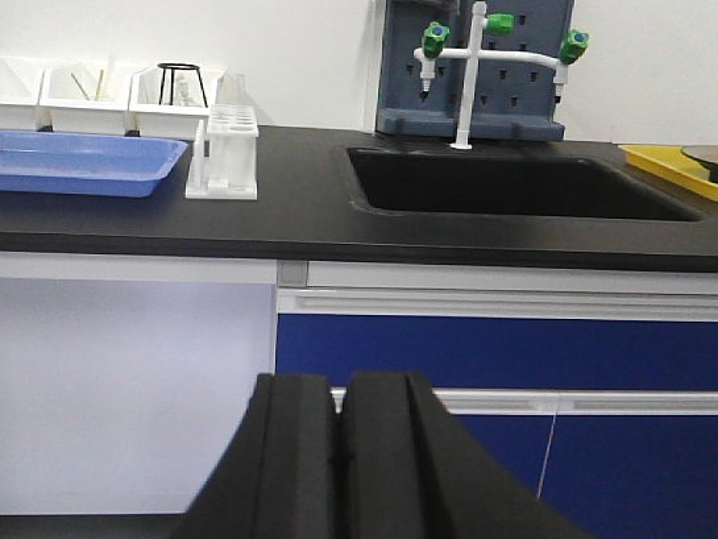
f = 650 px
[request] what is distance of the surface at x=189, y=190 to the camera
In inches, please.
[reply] Roughly 35.4 in from the viewpoint.
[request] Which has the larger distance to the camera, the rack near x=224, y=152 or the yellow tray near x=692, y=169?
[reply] The yellow tray, I'd say.
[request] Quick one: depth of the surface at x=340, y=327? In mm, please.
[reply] Looks like 828 mm.
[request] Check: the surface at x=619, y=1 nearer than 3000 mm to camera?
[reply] Yes
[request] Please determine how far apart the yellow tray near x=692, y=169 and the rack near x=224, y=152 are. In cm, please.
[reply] ~87.3 cm
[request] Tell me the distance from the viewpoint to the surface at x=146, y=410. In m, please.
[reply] The surface at x=146, y=410 sits about 1.272 m away.
